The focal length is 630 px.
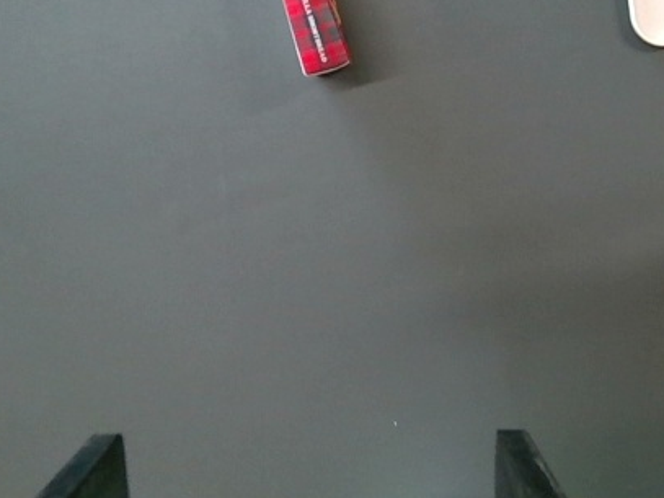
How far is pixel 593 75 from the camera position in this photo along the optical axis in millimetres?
628

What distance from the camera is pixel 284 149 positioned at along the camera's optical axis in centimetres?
67.1

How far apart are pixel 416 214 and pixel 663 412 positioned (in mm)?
376

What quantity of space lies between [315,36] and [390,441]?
0.478m

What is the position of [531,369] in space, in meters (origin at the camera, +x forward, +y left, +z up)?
(0.724, -0.229, -0.139)

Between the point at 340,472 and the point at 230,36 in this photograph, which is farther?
the point at 340,472

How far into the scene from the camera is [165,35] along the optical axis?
0.645 metres

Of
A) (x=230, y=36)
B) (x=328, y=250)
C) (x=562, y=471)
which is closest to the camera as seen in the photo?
(x=230, y=36)

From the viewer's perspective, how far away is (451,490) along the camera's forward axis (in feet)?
2.549

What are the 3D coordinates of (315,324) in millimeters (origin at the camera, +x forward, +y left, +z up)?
(725, 18, -85)

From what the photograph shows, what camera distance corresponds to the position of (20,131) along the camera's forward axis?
0.684m

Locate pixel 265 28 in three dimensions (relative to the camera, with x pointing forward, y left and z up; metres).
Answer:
(0.637, 0.068, 0.223)

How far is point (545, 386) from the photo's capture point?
72.9 cm

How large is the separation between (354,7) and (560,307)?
0.393m

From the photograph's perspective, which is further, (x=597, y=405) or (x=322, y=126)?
(x=597, y=405)

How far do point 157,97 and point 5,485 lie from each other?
0.534 m

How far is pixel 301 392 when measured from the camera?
2.464 feet

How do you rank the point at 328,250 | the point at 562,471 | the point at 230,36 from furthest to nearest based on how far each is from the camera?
the point at 562,471 > the point at 328,250 > the point at 230,36

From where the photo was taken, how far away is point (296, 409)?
0.758m

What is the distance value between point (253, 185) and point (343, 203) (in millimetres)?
99

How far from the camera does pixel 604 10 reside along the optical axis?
2.002 feet

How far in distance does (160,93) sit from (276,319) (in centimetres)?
27.6
